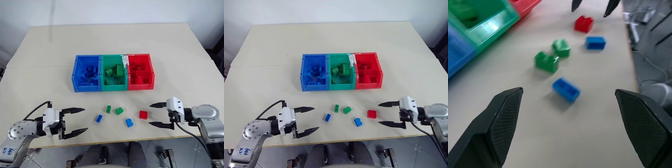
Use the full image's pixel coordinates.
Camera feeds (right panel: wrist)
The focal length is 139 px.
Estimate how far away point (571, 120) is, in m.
0.153
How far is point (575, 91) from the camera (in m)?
0.168
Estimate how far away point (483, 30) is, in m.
0.198
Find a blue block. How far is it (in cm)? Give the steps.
Position in the image: (566, 89)
Endpoints: (555, 81), (577, 98)
Size in pixels = √((577 - 555)² + (98 - 81)²) = 28 px
Actual size ≈ 3.5 cm
Distance = focal length × actual size / size in pixels = 139 × 3.5 / 28 = 17.4 cm
